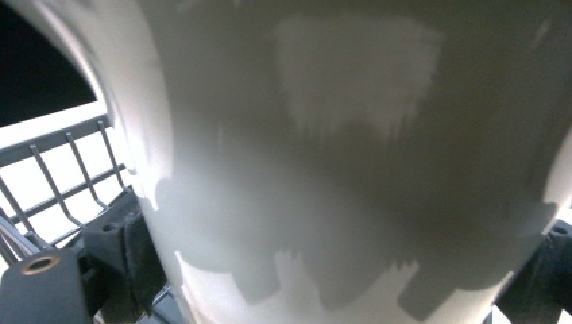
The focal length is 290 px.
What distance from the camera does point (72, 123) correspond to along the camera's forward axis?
0.184 m

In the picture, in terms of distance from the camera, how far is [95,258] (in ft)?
0.214

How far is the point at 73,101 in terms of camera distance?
0.467 meters

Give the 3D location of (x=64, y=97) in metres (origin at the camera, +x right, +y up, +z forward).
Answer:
(-0.349, 0.101, 0.458)

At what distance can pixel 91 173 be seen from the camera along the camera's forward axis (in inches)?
7.96

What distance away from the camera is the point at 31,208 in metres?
0.175

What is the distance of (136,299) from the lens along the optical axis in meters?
0.069

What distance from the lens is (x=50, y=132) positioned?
173mm

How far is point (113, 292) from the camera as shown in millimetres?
67

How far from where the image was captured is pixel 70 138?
0.592ft
